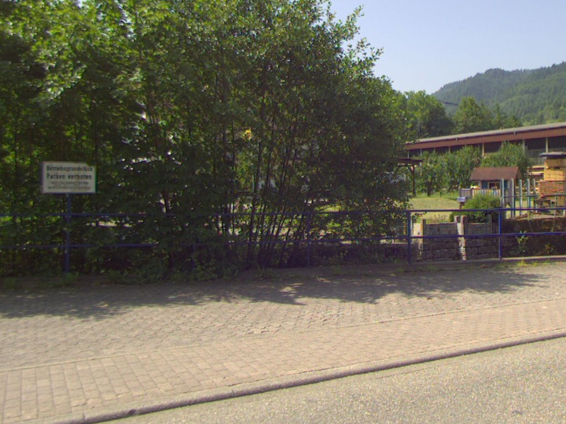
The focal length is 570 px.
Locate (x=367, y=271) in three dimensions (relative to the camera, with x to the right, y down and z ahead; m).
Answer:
(1.49, 1.01, 10.00)

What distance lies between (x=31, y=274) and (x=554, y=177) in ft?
91.8

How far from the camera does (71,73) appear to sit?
8633mm

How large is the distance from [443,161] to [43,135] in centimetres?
5393

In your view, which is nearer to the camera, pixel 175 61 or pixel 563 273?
pixel 175 61

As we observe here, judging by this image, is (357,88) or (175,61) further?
(357,88)

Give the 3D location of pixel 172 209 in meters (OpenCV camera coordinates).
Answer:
(-1.86, -0.05, 10.24)

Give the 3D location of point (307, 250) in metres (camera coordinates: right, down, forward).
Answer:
(0.56, 0.80, 12.56)

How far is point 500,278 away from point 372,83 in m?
3.95

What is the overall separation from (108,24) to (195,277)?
15.7 feet

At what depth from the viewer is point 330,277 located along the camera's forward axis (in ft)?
32.0

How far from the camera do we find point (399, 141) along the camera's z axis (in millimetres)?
10030

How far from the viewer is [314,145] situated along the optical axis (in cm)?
1225

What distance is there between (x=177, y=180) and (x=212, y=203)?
29.1 inches

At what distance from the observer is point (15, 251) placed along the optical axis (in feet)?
37.2

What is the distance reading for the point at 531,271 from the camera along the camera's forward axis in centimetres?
994

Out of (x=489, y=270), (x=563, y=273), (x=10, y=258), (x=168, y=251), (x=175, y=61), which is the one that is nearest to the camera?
(x=175, y=61)

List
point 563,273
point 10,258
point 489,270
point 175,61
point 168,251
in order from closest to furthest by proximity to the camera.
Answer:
point 175,61
point 563,273
point 489,270
point 168,251
point 10,258

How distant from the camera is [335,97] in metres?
9.67

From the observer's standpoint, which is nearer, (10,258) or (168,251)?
(168,251)

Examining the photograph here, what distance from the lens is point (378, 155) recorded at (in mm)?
11117

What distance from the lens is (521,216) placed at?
2373 cm

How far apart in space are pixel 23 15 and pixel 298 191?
6264 millimetres
